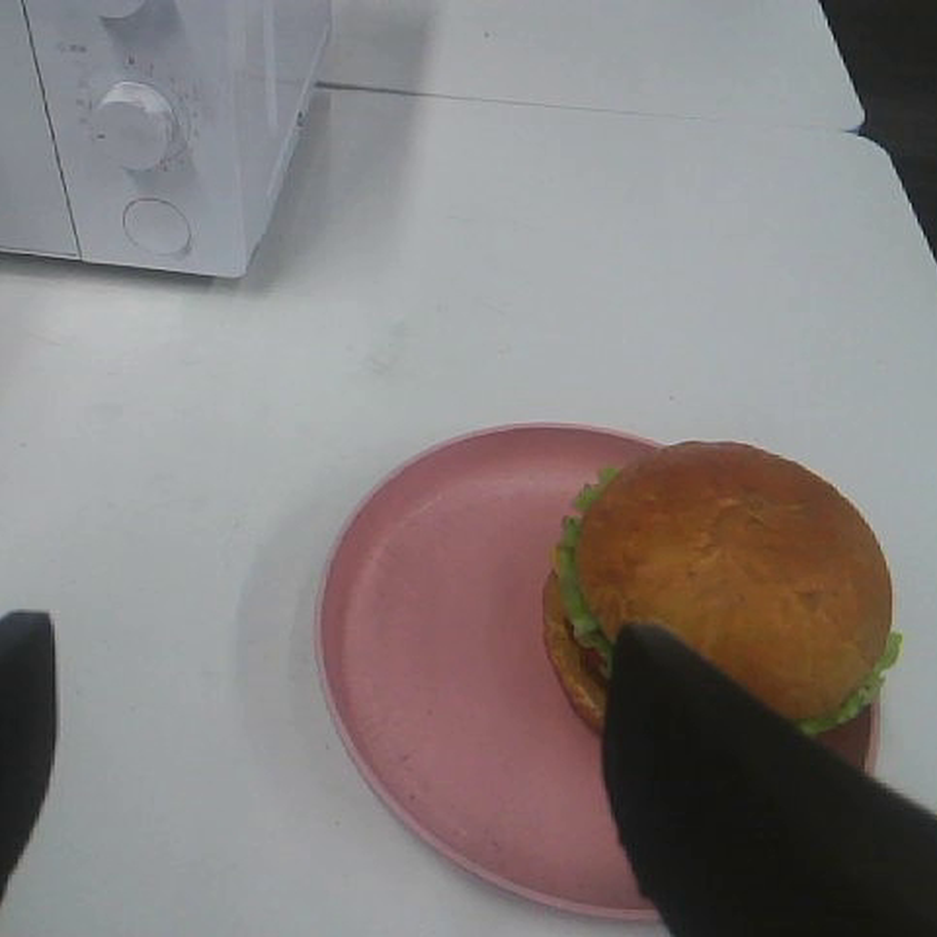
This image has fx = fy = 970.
<question>Gripper needs to go left or right to reach the burger at (733, 576)?
1: left 2: right</question>
<answer>2: right</answer>
<question>Could you estimate how far the burger at (733, 576) is from the camera?
1: 21.4 centimeters 2: 14.6 centimeters 3: 46.1 centimeters 4: 31.4 centimeters</question>
<answer>4: 31.4 centimeters</answer>
<question>How much left-right adjustment before the fingers are lined up with the pink plate at (440, 645)?
1: left: 4.4 centimeters 2: right: 4.4 centimeters</question>
<answer>2: right: 4.4 centimeters</answer>
<question>Would the pink plate at (440, 645) remain out ahead of the end effector after it moves 10 centimeters forward?
1: No 2: Yes</question>
<answer>2: Yes</answer>
